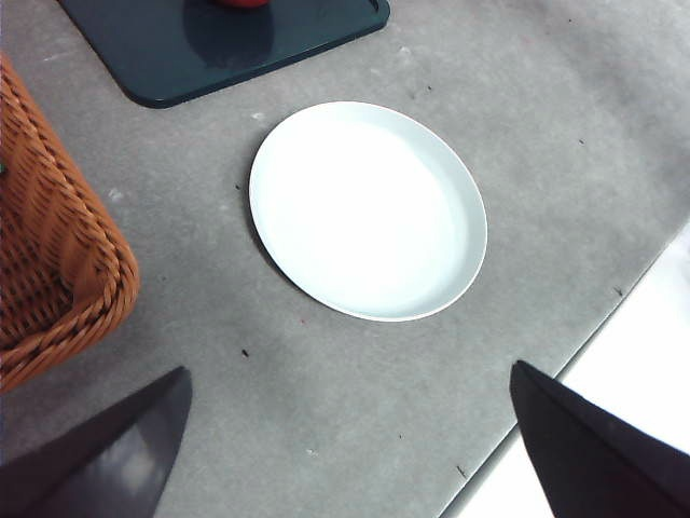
farther from camera: the white plate at pixel column 367, row 210 than the point at column 617, row 118?
1. Yes
2. No
2
i need the depth for the point at column 431, row 264
1. 67.5 cm
2. 37.5 cm
3. 218.0 cm
4. 121.3 cm
2
In this picture, how far from the camera is the point at column 232, row 275?
1. 32.9 cm
2. 9.2 cm
3. 17.4 cm
4. 62.3 cm
1
What depth does the camera see the point at column 446, row 146 at?
1. 61.0 cm
2. 41.1 cm
2
Which one is less deep in the scene, the point at column 580, row 243 or the point at column 259, row 213?
1. the point at column 259, row 213
2. the point at column 580, row 243
1
